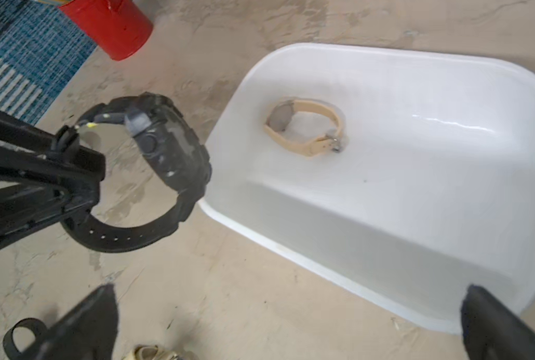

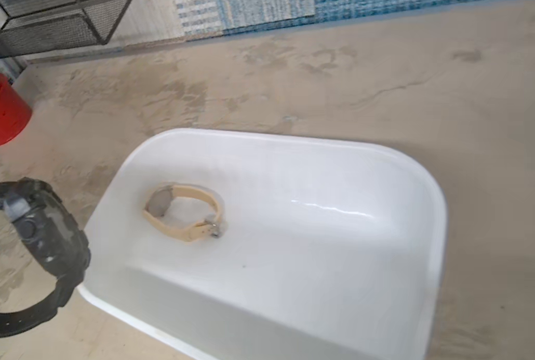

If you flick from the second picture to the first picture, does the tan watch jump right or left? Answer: right
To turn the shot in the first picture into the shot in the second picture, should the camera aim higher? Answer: yes
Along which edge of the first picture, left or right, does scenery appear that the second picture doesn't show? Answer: left
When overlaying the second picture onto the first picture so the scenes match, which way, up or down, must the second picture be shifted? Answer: up
